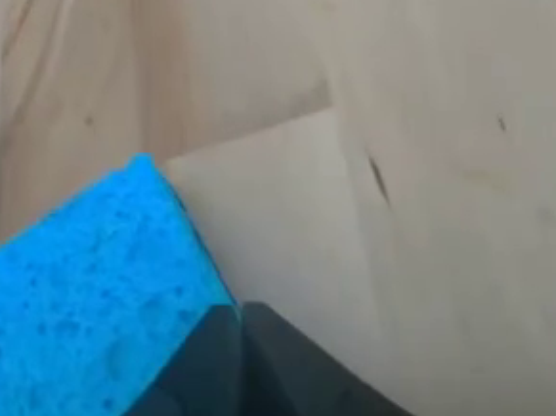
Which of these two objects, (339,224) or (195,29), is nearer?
(339,224)

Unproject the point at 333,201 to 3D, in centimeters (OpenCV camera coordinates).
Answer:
(1.1, -0.1, 12.9)

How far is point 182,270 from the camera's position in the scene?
116 mm

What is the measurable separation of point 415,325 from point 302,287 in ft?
0.07

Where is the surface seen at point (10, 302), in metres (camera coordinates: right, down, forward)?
(-0.055, 0.020, 0.120)

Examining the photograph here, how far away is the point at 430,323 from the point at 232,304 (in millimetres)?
36

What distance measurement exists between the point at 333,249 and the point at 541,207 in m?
0.04

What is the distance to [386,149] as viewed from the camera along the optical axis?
5.12 inches

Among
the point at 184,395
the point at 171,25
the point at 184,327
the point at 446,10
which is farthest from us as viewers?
the point at 171,25

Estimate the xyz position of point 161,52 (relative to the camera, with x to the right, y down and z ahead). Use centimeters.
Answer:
(-3.0, -4.0, 15.8)

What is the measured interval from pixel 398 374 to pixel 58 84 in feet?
0.38

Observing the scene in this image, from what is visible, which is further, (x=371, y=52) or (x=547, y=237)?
(x=371, y=52)

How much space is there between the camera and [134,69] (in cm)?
15.8

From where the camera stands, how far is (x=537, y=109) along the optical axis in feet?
0.41

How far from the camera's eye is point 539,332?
0.361 ft

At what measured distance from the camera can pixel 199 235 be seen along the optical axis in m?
0.13

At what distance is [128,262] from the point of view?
11.9 centimetres

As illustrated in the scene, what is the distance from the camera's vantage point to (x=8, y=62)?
0.18 metres

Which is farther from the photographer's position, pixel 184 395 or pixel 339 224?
pixel 339 224

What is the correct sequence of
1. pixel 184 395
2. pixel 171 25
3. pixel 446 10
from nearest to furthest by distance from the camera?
1. pixel 184 395
2. pixel 446 10
3. pixel 171 25

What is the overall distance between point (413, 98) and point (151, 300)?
67 mm

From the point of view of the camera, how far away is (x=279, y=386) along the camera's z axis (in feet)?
0.25
